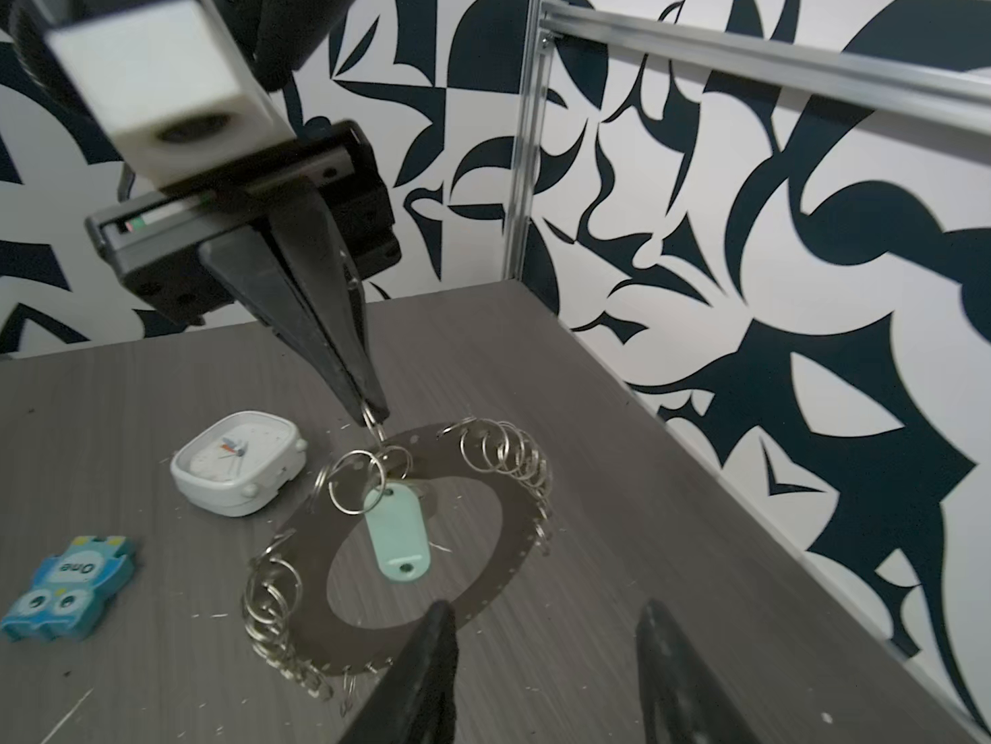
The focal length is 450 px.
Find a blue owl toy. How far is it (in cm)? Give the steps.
Location: (82, 575)
Endpoints: (39, 568), (101, 613)
Size in the image = √((101 - 39)² + (613 - 568)²) = 77 px
Actual size ≈ 6.0 cm
Distance = focal length × actual size / size in the image = 450 × 6.0 / 77 = 35.1 cm
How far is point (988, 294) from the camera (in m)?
0.357
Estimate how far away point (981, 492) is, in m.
0.382
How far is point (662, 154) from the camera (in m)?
0.586
